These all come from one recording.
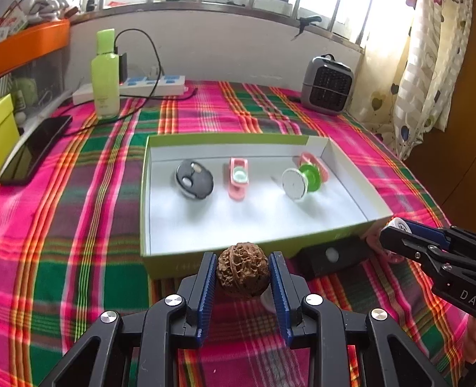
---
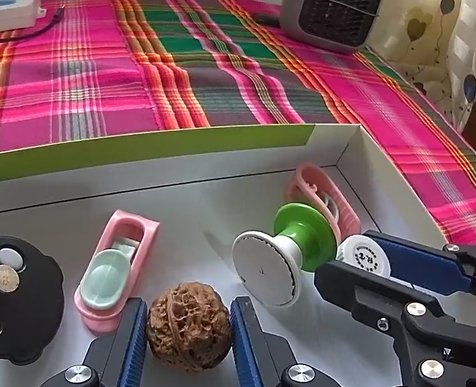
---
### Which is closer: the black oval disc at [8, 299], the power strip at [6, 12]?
the black oval disc

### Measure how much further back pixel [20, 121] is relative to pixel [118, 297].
approximately 66 millimetres

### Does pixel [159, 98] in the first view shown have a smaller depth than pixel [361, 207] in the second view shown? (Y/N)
N

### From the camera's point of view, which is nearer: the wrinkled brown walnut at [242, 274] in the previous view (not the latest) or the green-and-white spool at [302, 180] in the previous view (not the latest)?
the wrinkled brown walnut

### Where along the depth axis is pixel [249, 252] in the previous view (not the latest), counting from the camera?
approximately 108 millimetres

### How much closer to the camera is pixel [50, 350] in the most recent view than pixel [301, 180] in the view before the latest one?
110 millimetres

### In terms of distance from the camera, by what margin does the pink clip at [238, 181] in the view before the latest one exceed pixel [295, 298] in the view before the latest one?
approximately 127 millimetres

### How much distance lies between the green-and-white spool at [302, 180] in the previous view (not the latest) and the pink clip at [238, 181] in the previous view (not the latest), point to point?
approximately 64 millimetres

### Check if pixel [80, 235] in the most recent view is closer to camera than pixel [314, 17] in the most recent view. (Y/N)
Y

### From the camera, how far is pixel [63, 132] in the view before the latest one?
approximately 260 millimetres

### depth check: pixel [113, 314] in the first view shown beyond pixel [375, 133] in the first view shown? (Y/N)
N

